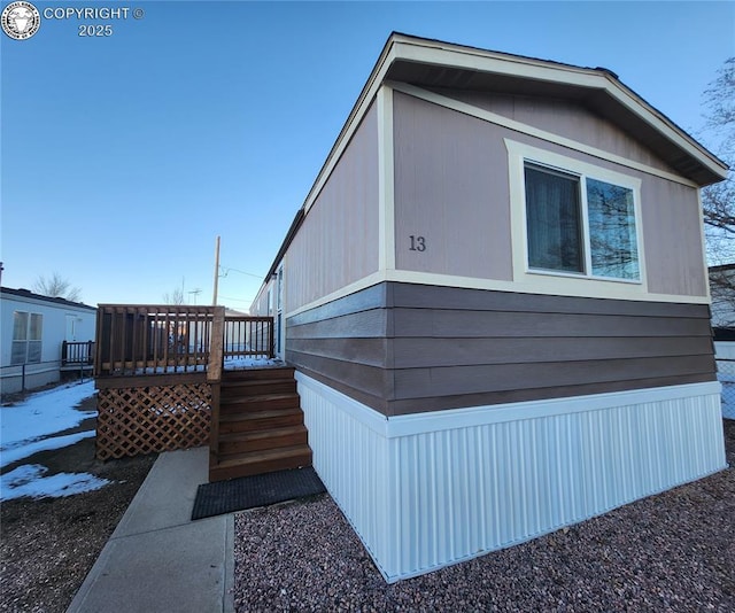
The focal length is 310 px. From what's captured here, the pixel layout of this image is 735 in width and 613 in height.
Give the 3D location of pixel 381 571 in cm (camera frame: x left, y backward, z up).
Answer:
(-10, -218, -185)

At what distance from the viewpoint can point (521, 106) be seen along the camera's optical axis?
3.07 m

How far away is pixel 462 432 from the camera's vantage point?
2455 millimetres

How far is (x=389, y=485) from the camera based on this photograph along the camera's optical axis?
7.07ft

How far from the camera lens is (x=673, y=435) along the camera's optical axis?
3.67 m

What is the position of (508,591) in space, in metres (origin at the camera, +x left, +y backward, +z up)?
(-0.93, -2.06, -1.88)

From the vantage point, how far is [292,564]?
7.55ft

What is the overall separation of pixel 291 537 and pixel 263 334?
7.05m

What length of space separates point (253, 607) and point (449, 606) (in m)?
1.21

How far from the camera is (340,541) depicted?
2582mm

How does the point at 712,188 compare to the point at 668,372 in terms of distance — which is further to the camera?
the point at 712,188

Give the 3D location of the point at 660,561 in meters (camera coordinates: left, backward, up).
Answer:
(-2.22, -2.37, -1.93)

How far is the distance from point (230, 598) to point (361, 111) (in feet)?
12.5

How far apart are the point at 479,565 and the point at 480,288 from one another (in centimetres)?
209

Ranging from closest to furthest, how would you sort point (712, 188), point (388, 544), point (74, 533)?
point (388, 544)
point (74, 533)
point (712, 188)

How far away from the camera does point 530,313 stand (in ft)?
9.29

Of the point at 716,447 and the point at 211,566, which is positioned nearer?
the point at 211,566

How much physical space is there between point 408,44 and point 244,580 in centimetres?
398

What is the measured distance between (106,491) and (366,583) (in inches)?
128

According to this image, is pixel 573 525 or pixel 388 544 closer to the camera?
pixel 388 544

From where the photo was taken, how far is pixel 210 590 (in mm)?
2055

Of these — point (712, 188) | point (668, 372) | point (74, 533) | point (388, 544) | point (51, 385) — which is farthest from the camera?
point (51, 385)

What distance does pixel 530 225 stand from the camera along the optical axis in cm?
299
